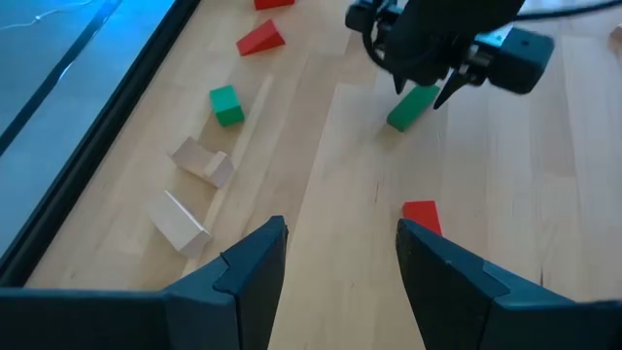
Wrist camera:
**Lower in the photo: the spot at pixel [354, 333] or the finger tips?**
The spot at pixel [354, 333].

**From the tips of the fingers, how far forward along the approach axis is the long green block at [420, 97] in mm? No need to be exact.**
295mm.

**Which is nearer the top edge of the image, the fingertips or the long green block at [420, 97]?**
The long green block at [420, 97].

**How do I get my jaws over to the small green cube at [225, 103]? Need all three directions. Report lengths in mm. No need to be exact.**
Left 116mm / up 11mm / forward 287mm.

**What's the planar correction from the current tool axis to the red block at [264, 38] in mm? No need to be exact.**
Left 79mm / up 90mm.

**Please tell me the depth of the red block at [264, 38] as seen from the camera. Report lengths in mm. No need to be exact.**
433mm.

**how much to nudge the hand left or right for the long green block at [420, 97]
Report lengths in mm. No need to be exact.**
Right 118mm.

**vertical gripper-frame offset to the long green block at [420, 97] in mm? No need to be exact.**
Up 18mm.

